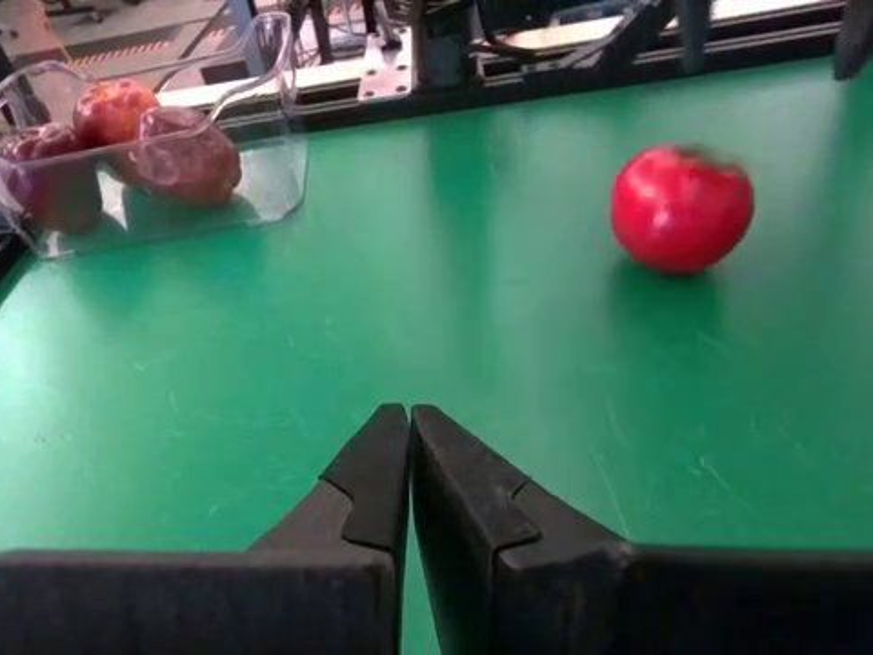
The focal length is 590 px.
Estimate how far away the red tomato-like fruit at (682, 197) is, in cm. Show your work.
True size ≈ 6.2 cm
Opposite edges: (682, 148), (682, 272)
Size in pixels = 272 − 148 = 124 px
Depth = focal length × true size ÷ size in pixels = 590 × 6.2 ÷ 124 = 29.5 cm
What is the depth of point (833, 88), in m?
0.441
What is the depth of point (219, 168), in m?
0.430
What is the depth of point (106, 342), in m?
0.384
